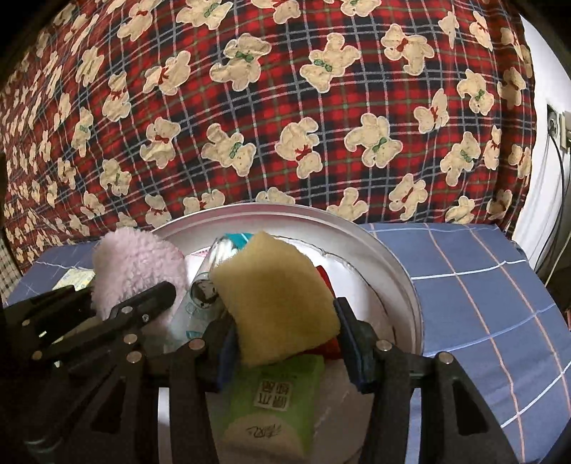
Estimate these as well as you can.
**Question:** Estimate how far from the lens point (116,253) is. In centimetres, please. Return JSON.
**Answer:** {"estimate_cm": 10.4}

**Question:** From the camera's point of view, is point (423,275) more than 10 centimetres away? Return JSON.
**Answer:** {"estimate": true}

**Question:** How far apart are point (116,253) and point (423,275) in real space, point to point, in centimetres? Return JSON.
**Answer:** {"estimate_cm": 28.3}

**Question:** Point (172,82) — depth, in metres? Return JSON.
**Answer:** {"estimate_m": 0.187}

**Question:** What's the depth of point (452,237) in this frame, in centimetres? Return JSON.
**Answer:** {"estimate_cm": 26.1}

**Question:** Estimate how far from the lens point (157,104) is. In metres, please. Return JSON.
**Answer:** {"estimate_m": 0.202}

